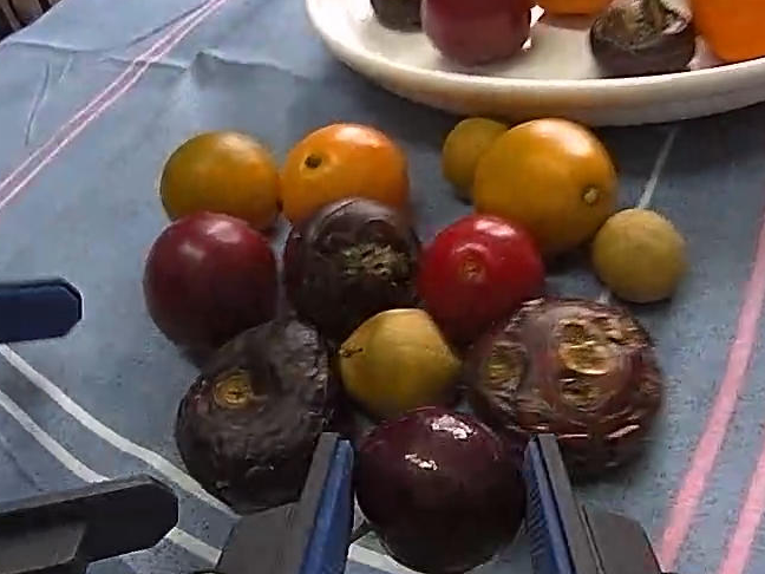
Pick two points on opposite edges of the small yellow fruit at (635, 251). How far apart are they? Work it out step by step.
True size ≈ 2.3 cm
Opposite edges: (606, 222), (673, 289)
Size in the image = √((673 - 606)² + (289 - 222)²) = 95 px
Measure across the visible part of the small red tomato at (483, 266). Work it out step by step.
True size ≈ 3.0 cm
Opposite edges: (424, 306), (531, 236)
Size in the image = √((531 - 424)² + (306 - 236)²) = 128 px
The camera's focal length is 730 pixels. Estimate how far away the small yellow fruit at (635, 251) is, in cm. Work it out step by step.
Distance from the camera = focal length × true size / size in the image = 730 × 2.3 / 95 = 17.7 cm
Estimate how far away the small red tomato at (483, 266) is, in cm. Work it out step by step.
Distance from the camera = focal length × true size / size in the image = 730 × 3.0 / 128 = 17.1 cm
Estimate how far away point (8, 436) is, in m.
0.193
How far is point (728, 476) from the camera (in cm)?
14.2
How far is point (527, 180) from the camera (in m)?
0.179
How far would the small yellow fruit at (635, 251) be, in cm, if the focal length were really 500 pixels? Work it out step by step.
Distance from the camera = focal length × true size / size in the image = 500 × 2.3 / 95 = 12.1 cm
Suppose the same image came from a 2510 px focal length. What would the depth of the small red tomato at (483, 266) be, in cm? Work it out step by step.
Distance from the camera = focal length × true size / size in the image = 2510 × 3.0 / 128 = 58.8 cm
